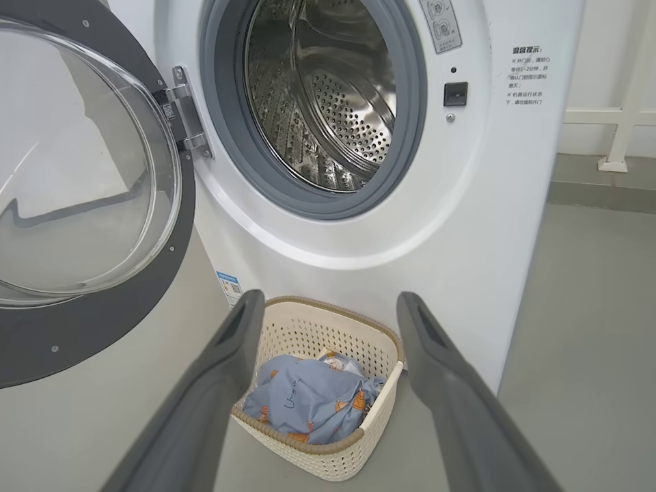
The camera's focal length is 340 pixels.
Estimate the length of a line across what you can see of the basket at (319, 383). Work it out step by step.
True span ≈ 22.8 cm
Opposite edges: (294, 464), (344, 309)
Span in the image = sqrt((344 - 294)^2 + (464 - 309)^2) = 163 px
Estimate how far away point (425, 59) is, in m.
0.319
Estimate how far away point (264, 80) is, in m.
0.544
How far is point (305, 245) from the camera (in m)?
0.549
